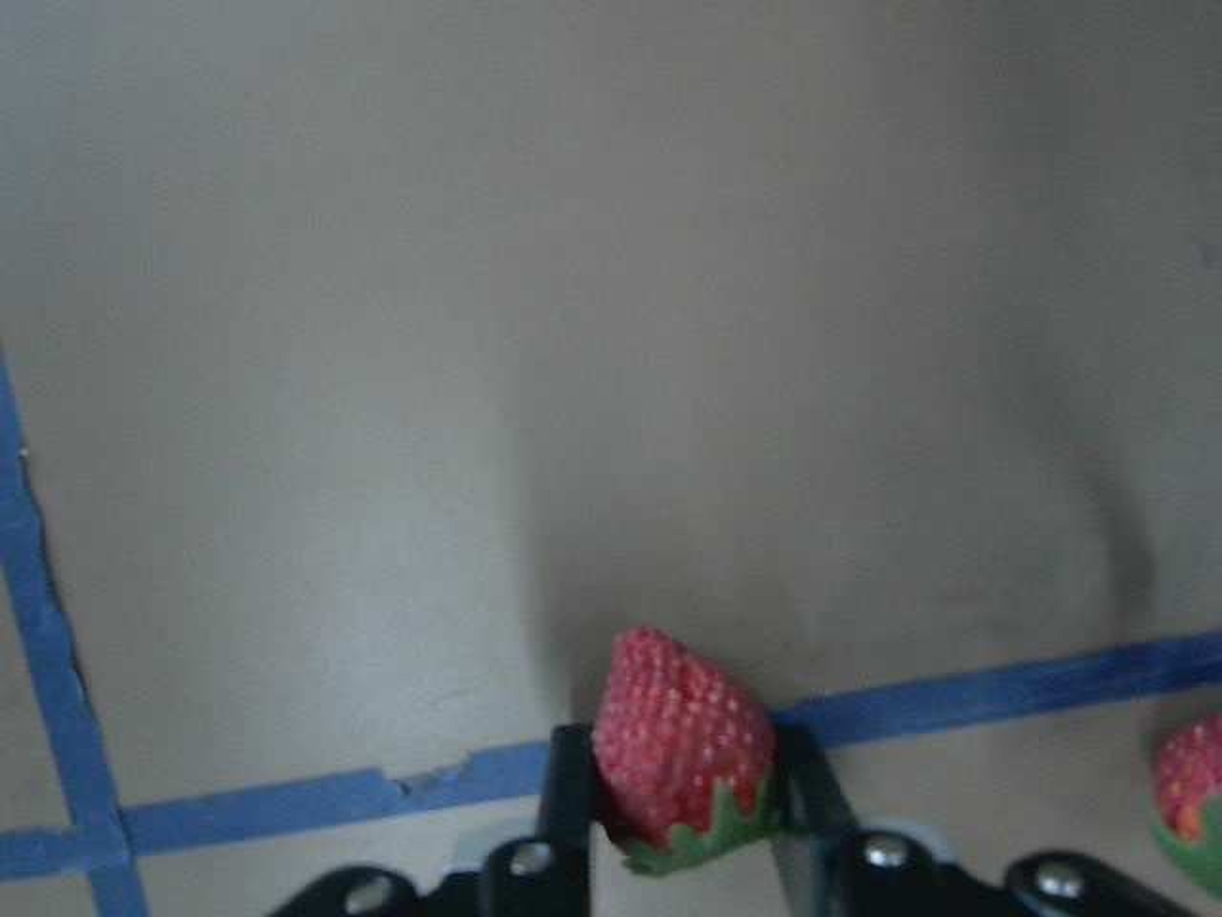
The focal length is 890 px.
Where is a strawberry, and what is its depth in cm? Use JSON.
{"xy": [684, 744], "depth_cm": 13.2}
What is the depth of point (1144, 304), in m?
0.145
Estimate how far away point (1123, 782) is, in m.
0.156
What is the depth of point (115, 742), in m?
0.161
